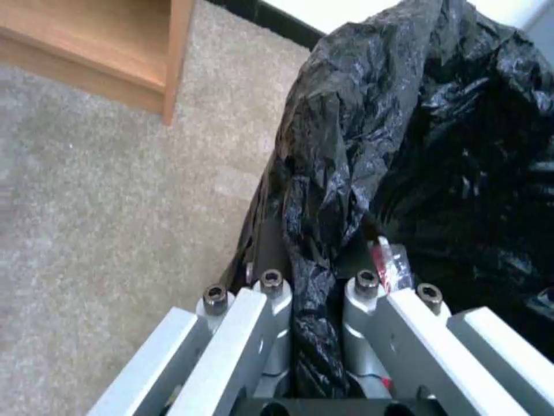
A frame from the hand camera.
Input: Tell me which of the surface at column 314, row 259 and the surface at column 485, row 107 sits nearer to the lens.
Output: The surface at column 314, row 259.
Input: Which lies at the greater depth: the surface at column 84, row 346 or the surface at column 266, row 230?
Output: The surface at column 84, row 346.
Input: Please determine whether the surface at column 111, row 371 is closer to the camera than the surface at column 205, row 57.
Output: Yes.
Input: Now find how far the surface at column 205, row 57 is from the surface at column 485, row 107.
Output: 21.9 inches.
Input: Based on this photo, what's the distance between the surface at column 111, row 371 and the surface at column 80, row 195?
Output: 7.6 inches.
